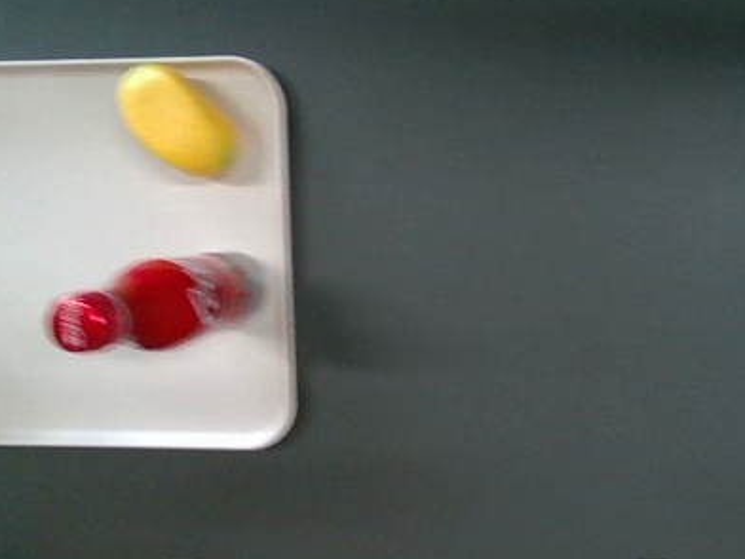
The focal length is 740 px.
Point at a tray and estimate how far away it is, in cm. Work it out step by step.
Pixel: (2, 189)
Edge pixels: (68, 61), (68, 443)
Size in pixels = 443 - 61 = 382 px
Real size ≈ 26.7 cm
Depth = focal length × real size / size in pixels = 740 × 26.7 / 382 = 51.7 cm
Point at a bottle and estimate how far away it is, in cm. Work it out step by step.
Pixel: (164, 301)
Edge pixels: (138, 262), (167, 347)
Size in pixels = √((167 - 138)² + (347 - 262)²) = 90 px
Real size ≈ 4.8 cm
Depth = focal length × real size / size in pixels = 740 × 4.8 / 90 = 39.5 cm
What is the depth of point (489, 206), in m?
0.491
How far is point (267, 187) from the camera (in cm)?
49.5
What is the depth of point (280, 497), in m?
0.526
